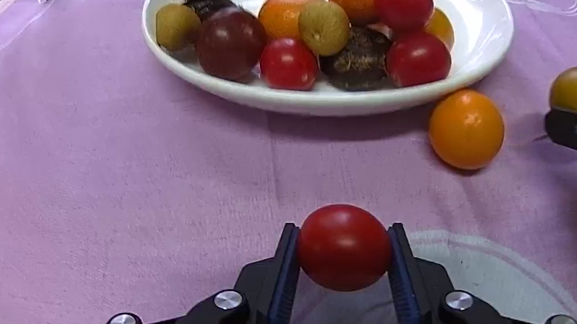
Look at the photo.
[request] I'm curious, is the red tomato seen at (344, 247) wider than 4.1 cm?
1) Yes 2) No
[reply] 2
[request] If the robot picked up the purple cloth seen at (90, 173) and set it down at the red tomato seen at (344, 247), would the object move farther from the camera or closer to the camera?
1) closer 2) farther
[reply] 1
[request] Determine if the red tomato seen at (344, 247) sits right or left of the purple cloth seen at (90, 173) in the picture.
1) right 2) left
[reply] 1
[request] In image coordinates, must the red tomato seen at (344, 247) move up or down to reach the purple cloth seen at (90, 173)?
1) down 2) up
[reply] 2
